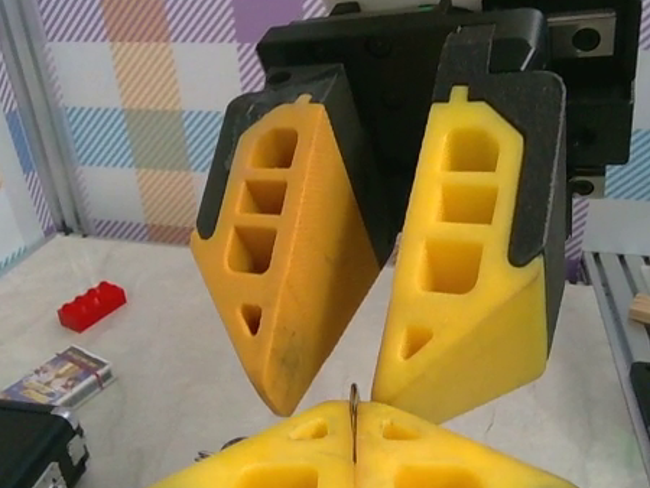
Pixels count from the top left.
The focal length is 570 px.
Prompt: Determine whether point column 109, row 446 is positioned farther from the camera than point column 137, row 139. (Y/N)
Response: N.

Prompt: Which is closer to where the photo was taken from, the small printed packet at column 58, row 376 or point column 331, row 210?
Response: Point column 331, row 210.

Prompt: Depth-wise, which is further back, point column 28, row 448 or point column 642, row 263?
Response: Point column 642, row 263.

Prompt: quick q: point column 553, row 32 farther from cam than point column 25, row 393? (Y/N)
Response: N.

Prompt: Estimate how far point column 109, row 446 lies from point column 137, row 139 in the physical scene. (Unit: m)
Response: Approx. 0.456 meters.

